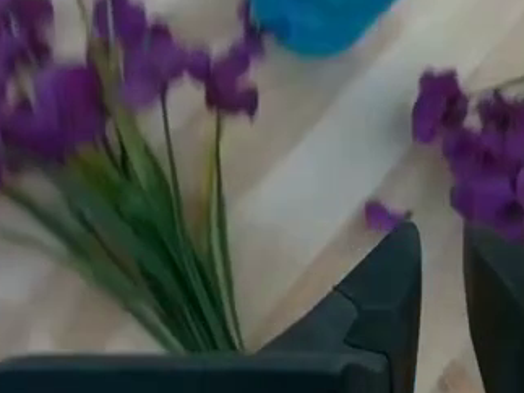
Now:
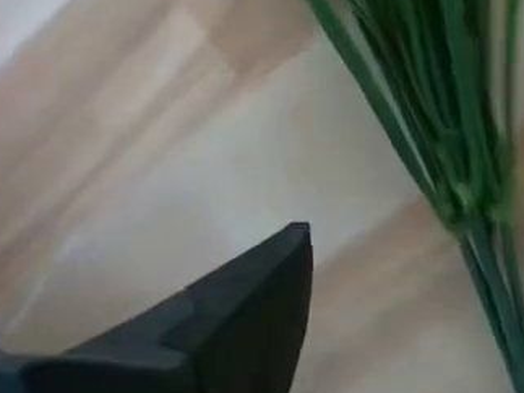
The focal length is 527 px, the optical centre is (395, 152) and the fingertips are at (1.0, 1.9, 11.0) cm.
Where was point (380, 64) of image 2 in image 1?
[164, 330]
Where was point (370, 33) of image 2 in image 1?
[160, 313]
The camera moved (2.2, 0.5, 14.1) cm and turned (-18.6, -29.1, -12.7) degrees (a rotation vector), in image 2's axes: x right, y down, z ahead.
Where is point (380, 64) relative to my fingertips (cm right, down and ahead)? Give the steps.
In image 1: (164, 330)
Lens distortion: small
Corrected for the turn = (164, 330) rotated by (18.6, 29.1, 12.7) degrees = (438, 124)
Disparity in y = 124 - 64 = 60 px
Pixels from centre = 124 - 152 = -28 px
Depth = (focal length × move down - pixels from centre × move ahead) / disparity = (527 × 0.5 - (-28) × 14.1) / 60 = (263.5 - (-394.8)) / 60 = 658.3 / 60 = 11.0 cm
Right of the camera = (x - centre x) × depth / focal length = (380 - 395) × 11.0 / 527 = -0.3 cm
Down from the camera = (y - centre y) × depth / focal length = (64 - 152) × 11.0 / 527 = -1.8 cm
Offset = (right, down, depth) - fingertips = (-0.3, -1.8, 11.0) - (1.0, 1.9, 11.0) = (-1.3, -3.7, 0.0) cm
Between the fingers? no
